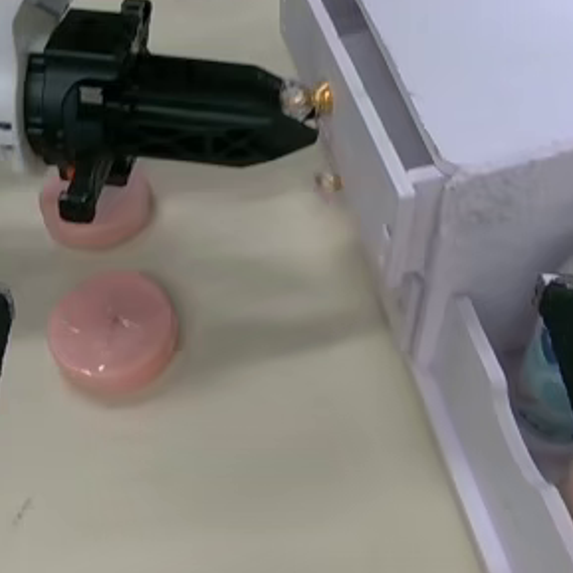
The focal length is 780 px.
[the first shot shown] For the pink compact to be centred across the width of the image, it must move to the right.
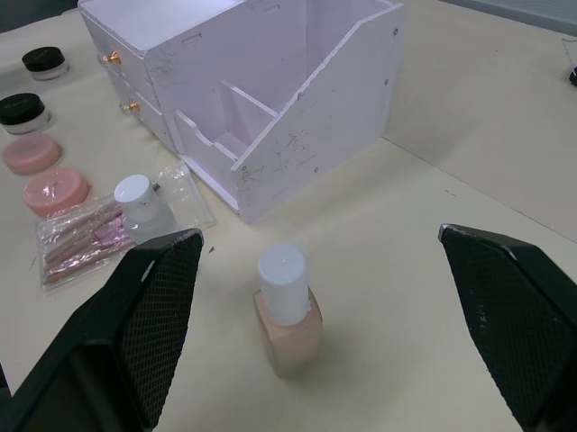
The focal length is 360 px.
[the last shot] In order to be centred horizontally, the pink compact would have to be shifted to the right.
